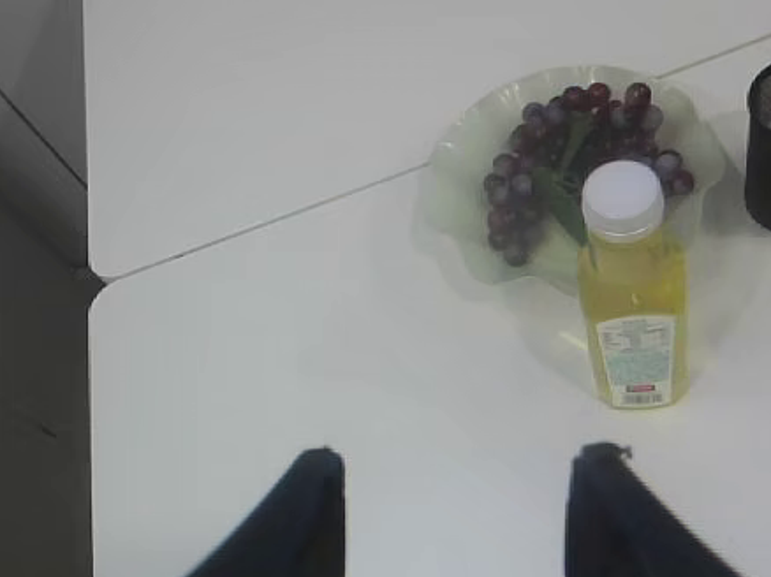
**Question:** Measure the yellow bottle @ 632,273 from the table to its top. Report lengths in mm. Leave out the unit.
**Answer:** 203

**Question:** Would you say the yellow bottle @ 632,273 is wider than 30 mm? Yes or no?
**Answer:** yes

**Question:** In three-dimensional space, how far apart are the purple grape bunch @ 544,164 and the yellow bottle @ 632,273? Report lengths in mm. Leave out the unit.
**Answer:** 217

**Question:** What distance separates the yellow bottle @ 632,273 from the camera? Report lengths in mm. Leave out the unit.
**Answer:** 463

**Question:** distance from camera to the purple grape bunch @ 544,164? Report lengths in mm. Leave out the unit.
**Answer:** 662

